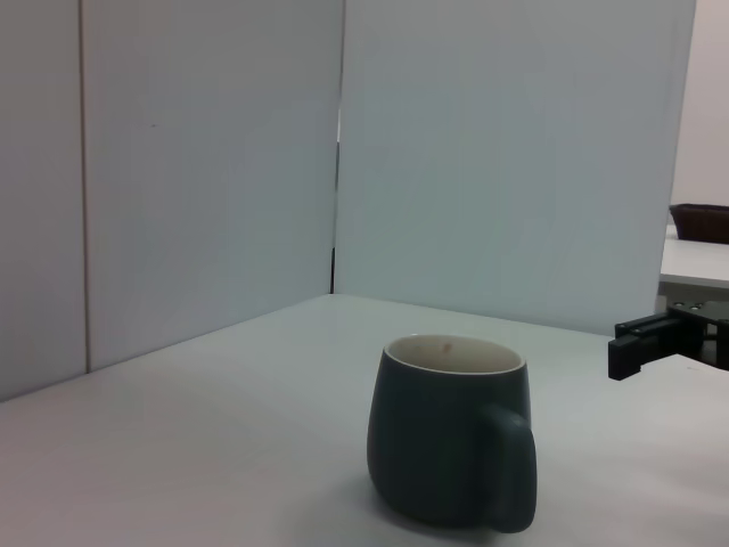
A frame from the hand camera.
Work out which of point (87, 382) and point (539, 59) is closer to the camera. Point (87, 382).
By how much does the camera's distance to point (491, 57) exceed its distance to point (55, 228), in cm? 24.7 cm.
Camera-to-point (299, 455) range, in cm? 45.2 cm.
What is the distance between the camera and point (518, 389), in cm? 37.8 cm.
